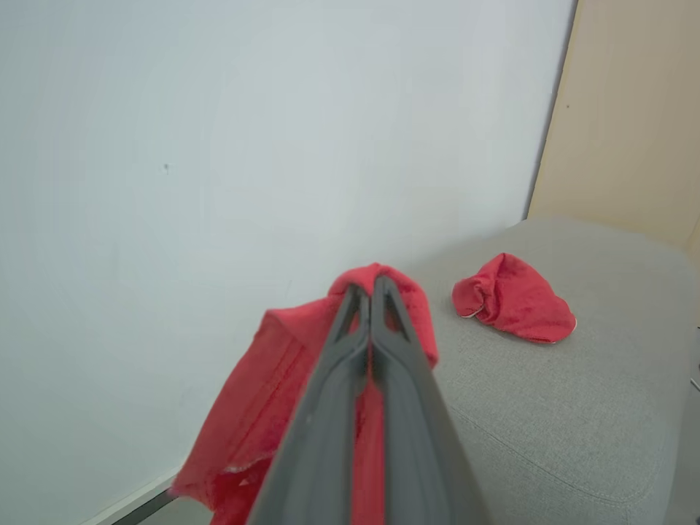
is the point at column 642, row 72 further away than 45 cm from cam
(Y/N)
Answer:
Y
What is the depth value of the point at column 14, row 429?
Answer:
about 43.4 cm
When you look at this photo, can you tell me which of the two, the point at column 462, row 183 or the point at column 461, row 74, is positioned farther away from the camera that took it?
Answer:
the point at column 462, row 183
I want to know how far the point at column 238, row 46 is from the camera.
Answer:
about 50.5 cm
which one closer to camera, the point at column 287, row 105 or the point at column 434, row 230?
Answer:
the point at column 287, row 105
